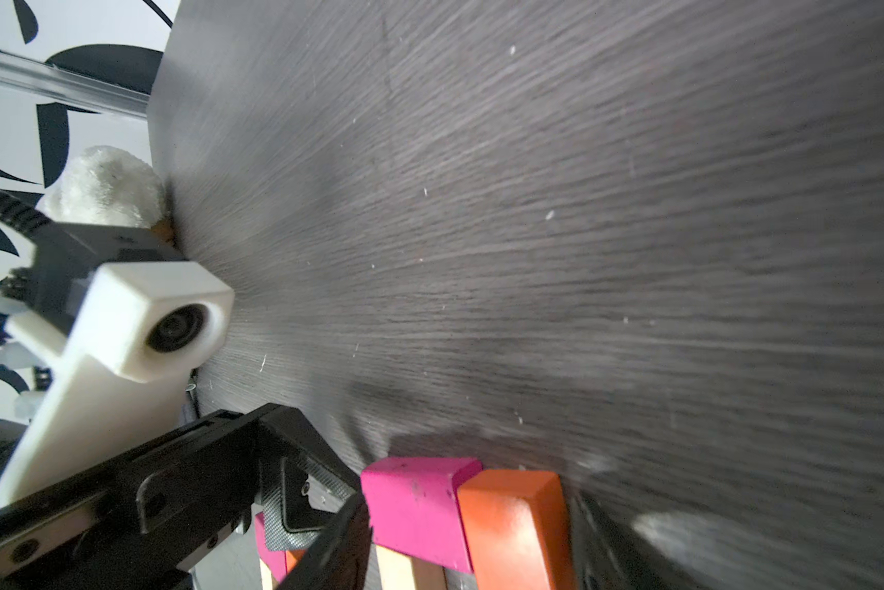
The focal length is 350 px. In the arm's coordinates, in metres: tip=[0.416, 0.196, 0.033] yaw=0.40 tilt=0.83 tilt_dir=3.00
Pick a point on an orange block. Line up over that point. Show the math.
Orange block: at (513, 534)
Where the gripper would land: (487, 503)
Gap right in the picture ~ 0.009 m
Gap up in the picture ~ -0.005 m
Picture right, in the arm's axes = (cos(yaw), sin(yaw)) = (cos(0.40), sin(0.40)) = (0.921, 0.389)
Picture up, in the arm's axes = (-sin(yaw), cos(yaw)) = (-0.389, 0.921)
Move = gap right * picture right + gap up * picture up = 0.009 * (0.921, 0.389) + (-0.005) * (-0.389, 0.921) = (0.010, -0.001) m
Goal = tip + move = (0.416, 0.196) + (0.010, -0.001) = (0.426, 0.195) m
Length of the move = sqrt(0.010**2 + (-0.001)**2) = 0.010 m
Lined up already (within 0.02 m)? 0.010 < 0.02, so yes
